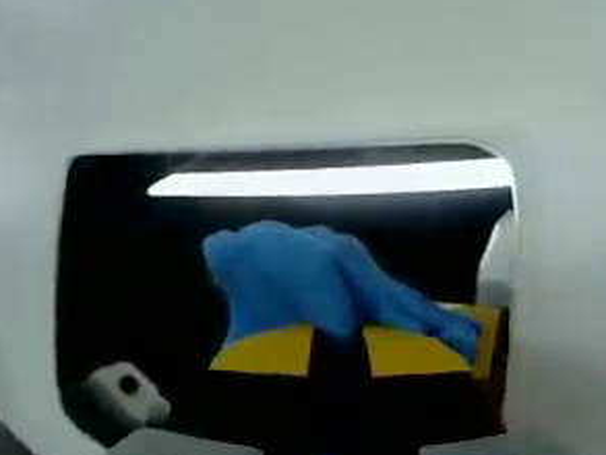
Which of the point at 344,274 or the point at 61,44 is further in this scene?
the point at 61,44

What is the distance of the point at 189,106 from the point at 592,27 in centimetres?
17.0

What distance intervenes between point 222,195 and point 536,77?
0.123 meters

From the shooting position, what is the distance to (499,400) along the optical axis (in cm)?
11.8

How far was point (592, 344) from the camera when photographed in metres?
0.110

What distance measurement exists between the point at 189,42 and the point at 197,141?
0.054 m

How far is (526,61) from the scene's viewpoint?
121mm

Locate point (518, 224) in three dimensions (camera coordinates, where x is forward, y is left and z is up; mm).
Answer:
(118, -63, -1)

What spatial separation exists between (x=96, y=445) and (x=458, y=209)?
23.9cm

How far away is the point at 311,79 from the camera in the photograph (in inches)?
6.28

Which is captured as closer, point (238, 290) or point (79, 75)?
point (238, 290)

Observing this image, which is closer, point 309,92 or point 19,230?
point 309,92

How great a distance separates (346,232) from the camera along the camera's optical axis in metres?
0.143

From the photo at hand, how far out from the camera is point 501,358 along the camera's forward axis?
119 millimetres

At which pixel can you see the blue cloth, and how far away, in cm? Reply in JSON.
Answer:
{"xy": [303, 271], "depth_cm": 12.0}

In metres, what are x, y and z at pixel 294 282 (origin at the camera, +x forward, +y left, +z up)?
(0.120, 0.002, -0.015)

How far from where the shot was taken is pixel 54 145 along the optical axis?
252 millimetres

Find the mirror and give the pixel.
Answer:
(129, 245)

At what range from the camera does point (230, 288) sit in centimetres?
13.1
